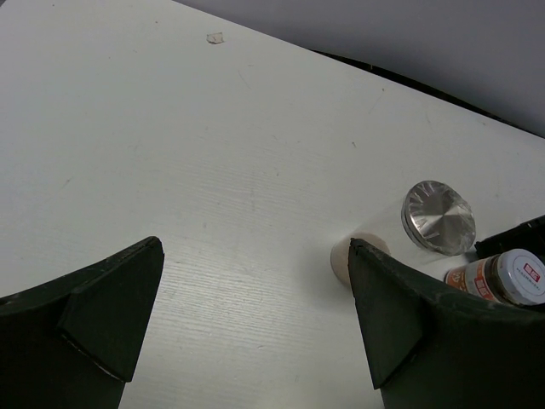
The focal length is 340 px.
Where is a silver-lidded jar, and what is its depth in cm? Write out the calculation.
Pixel: (438, 217)
Edges: (401, 206), (475, 228)
Size in the image = √((475 - 401)² + (228 - 206)²) = 77 px
True size ≈ 6.9 cm
Distance = focal length · true size / size in the image = 340 · 6.9 / 77 = 30.5 cm
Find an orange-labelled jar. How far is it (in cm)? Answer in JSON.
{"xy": [501, 276], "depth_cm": 36.0}
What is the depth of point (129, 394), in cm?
29.7
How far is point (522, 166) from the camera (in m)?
0.593
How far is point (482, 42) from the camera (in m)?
0.543
